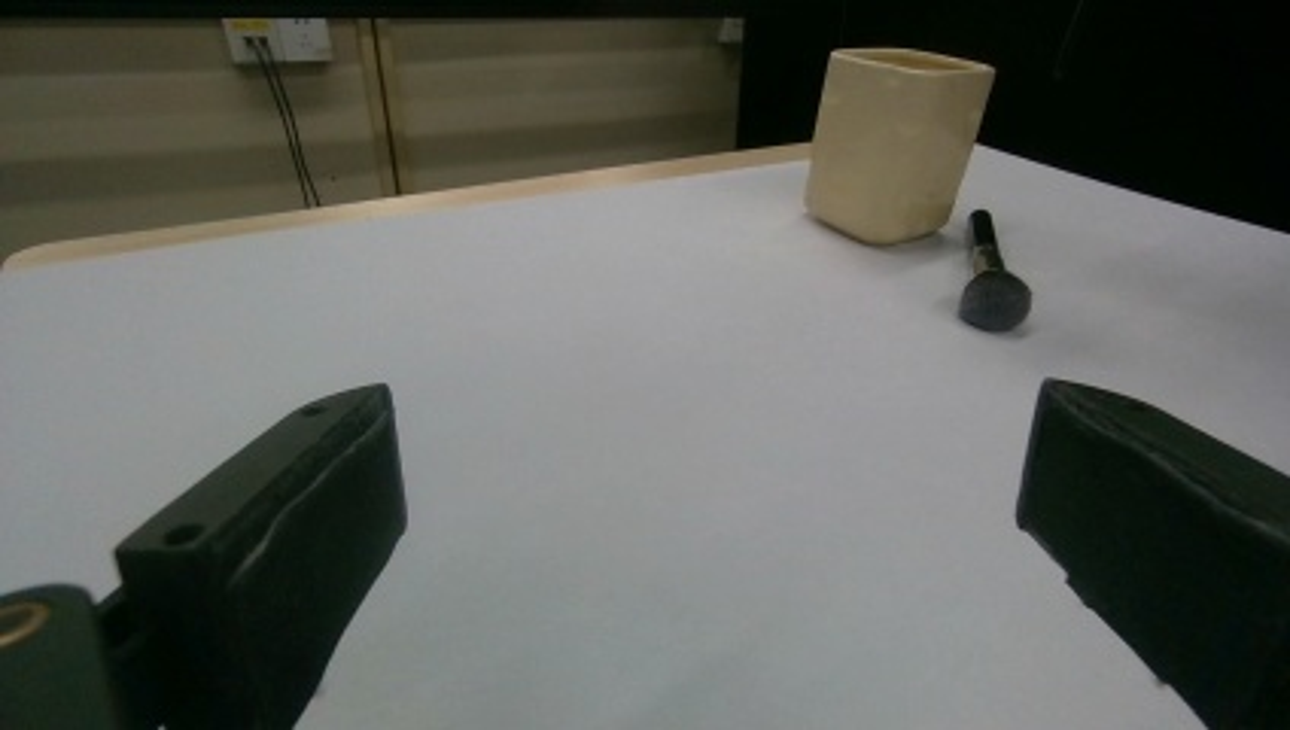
- Would you say the cup is wider than 20 cm?
- No.
- How must the black-handled makeup brush at pixel 993,305 translate in the camera frame (left/right, up/down, forward/back) to arrive where the cup at pixel 902,101 is?
- Left by 3.1 cm, then up by 12.1 cm, then forward by 4.0 cm.
